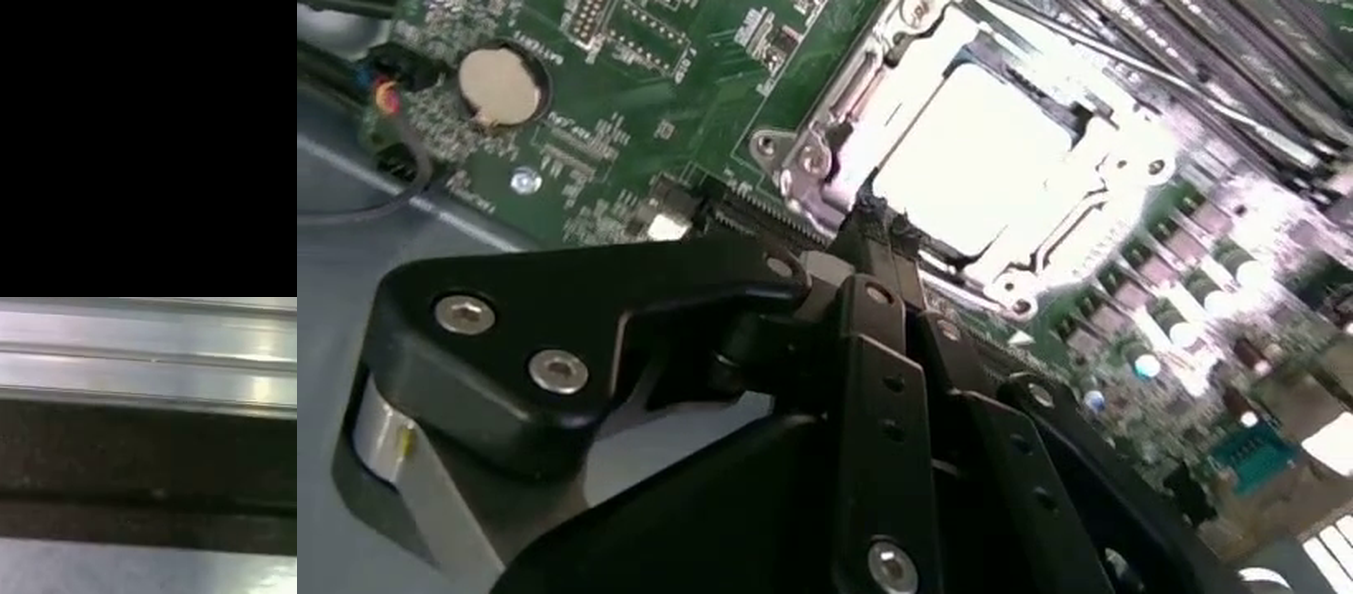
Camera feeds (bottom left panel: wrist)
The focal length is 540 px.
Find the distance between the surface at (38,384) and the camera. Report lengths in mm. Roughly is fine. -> 226
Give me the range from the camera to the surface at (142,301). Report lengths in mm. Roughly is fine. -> 236
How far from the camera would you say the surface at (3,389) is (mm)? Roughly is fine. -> 224
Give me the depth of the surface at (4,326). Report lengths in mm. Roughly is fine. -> 227
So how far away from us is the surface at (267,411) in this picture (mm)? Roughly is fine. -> 240
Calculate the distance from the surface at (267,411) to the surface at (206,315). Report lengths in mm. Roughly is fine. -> 48
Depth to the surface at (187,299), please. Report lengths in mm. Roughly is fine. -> 238
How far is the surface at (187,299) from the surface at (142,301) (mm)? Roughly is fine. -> 18
